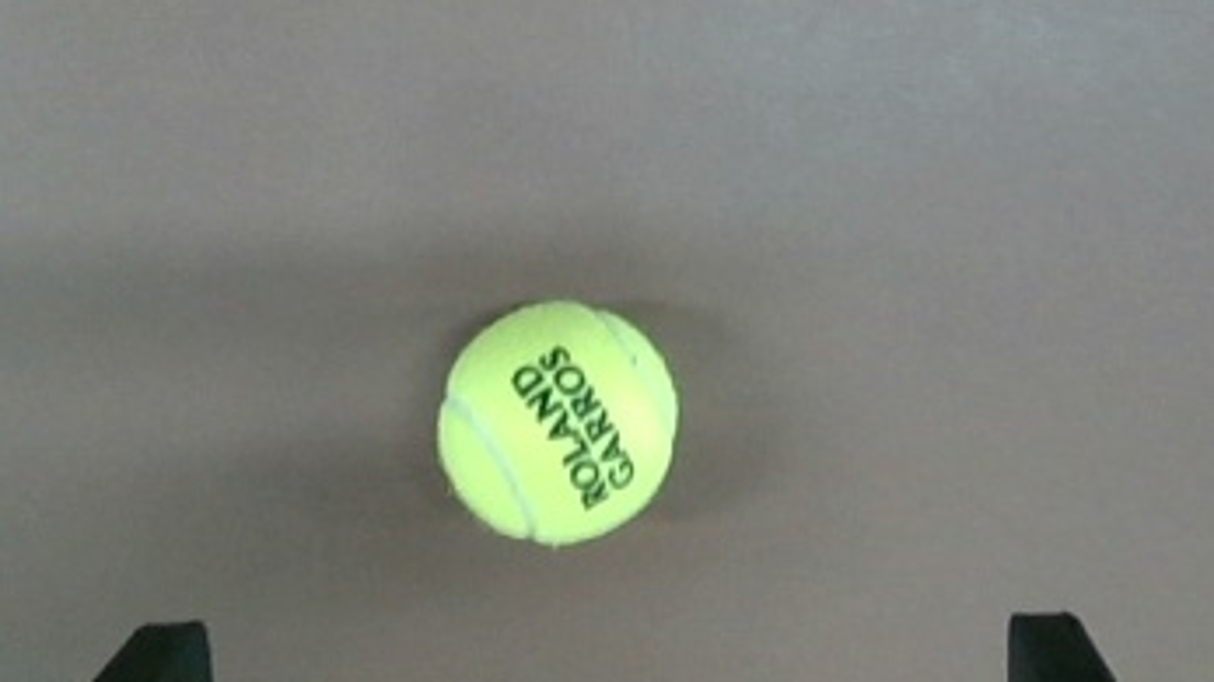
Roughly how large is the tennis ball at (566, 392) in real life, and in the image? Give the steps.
Actual size: about 6.5 cm
Edge pixels: (529, 541), (587, 310)
Apparent size = sqrt((587 - 529)^2 + (541 - 310)^2) = 238 px
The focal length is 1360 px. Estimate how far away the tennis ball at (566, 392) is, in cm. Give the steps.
Distance = focal length * actual size / apparent size = 1360 * 6.5 / 238 = 37.1 cm
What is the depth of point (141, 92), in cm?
41.3
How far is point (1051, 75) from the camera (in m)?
0.414
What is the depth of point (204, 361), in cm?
41.8
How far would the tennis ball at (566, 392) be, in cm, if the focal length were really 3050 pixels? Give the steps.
Distance = focal length * actual size / apparent size = 3050 * 6.5 / 238 = 83.3 cm
